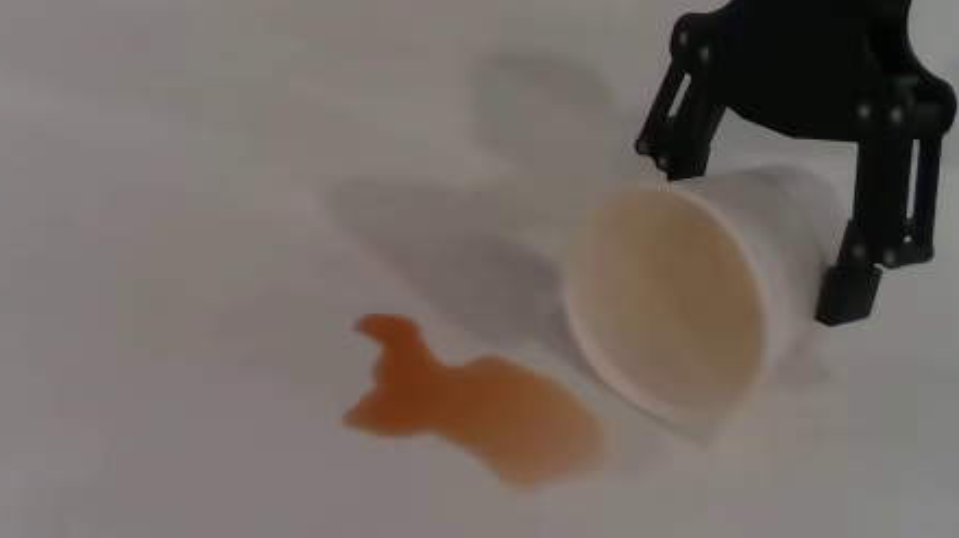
(1) If the wrist rolled 180 degrees so the camera is upside down, would the cup show up to the left or right of the stain?
Solution: left
(2) Suppose the stain gets carried past the cup to its far side. Would it go left or right across the image?
Solution: right
(3) With pixel rows counted downward from the top edge, which has the larger row number, the stain or the cup?
Solution: the stain
